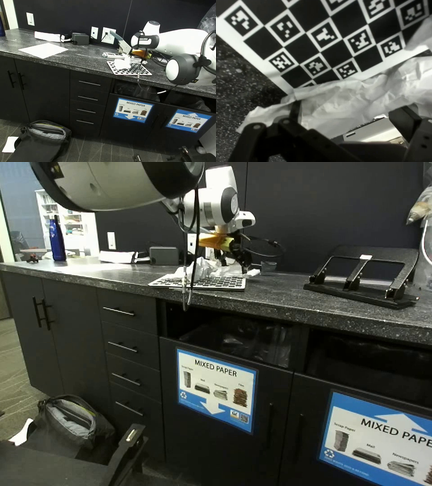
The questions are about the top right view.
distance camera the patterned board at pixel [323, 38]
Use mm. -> 136 millimeters
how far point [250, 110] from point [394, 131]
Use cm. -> 18.8 centimeters
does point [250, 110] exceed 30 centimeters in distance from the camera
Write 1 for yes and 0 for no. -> 0
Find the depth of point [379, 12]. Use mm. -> 126 millimeters
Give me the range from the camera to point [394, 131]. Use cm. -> 22.9 centimeters
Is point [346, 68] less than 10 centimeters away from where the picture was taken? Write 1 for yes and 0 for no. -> 0
